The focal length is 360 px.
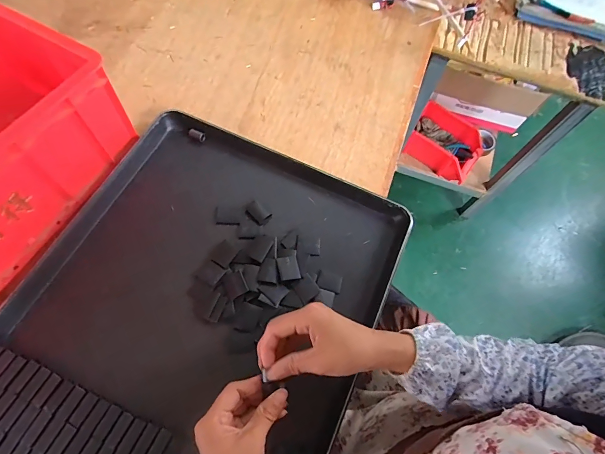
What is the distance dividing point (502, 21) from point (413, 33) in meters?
0.29

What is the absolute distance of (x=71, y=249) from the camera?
0.46 meters

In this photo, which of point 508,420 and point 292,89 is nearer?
point 508,420

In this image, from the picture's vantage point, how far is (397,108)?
592mm

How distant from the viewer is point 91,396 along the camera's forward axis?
0.39 m

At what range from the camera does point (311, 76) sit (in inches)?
23.96

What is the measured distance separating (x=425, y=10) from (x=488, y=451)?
0.71 meters

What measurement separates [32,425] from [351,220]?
424 mm

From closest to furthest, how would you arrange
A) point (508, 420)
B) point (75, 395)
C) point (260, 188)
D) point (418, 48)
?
point (508, 420) → point (75, 395) → point (260, 188) → point (418, 48)

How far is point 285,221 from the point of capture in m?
0.50

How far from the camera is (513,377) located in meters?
0.35

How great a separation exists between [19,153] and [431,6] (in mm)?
691

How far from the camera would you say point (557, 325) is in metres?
1.28

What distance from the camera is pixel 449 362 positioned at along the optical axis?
344 millimetres

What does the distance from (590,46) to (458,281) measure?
794 mm

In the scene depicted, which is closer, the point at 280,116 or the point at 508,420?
the point at 508,420

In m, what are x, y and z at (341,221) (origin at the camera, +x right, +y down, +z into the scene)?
(0.056, -0.008, 0.502)

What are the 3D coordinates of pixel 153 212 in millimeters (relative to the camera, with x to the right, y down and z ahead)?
(-202, -20, 495)

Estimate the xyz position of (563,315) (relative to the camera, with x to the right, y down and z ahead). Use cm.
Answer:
(97.7, 32.9, 128.7)

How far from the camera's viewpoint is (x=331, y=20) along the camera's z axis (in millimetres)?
668

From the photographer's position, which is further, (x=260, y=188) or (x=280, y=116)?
(x=280, y=116)

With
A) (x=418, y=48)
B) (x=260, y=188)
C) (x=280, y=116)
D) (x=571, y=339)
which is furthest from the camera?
(x=571, y=339)

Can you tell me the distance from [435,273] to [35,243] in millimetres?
1164
